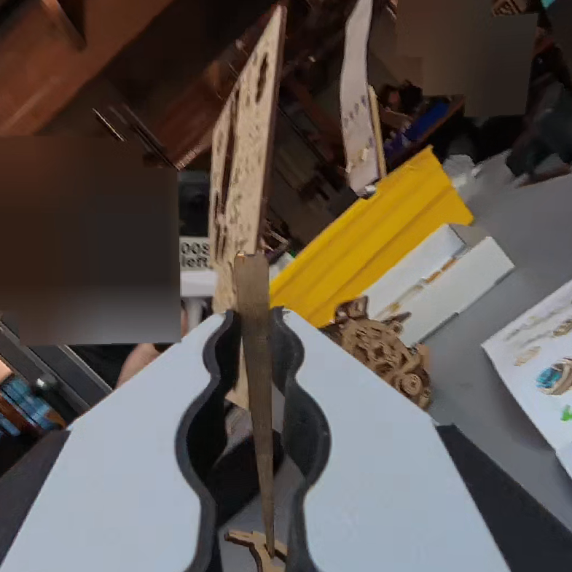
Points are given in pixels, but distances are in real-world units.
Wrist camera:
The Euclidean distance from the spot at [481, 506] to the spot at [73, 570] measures 5.4cm.
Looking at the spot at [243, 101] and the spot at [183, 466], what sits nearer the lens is the spot at [183, 466].
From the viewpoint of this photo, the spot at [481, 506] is 7.8cm away.
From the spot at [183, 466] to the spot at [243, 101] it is 27.5cm.
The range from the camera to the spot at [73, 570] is 6.6cm.
